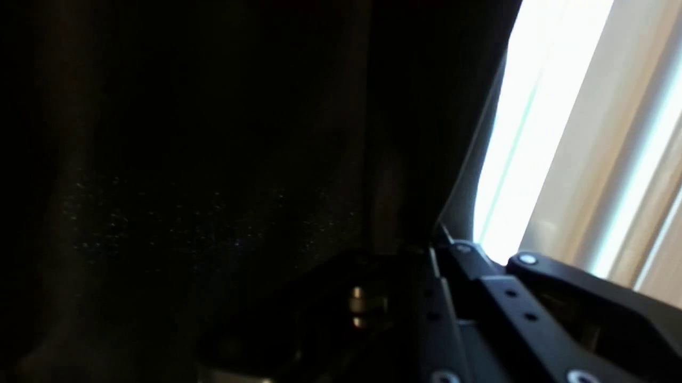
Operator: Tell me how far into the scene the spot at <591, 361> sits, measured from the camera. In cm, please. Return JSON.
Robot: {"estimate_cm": 7.3}
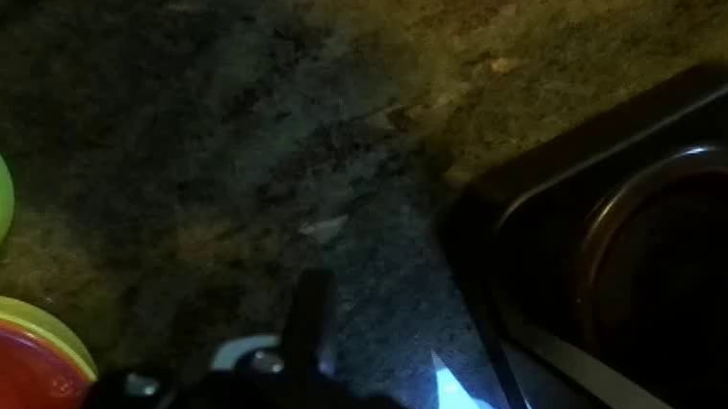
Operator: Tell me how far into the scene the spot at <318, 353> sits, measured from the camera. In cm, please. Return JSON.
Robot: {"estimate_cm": 12.5}
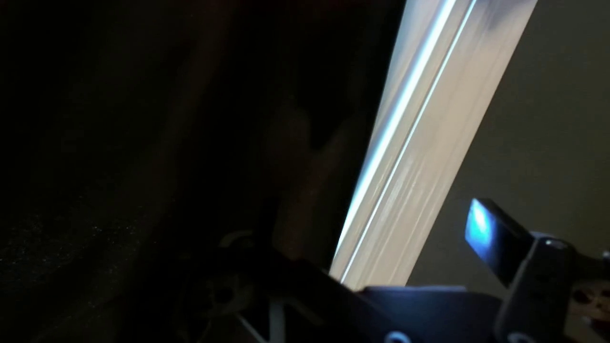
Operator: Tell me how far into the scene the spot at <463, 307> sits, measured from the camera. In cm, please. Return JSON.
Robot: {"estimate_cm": 8.9}
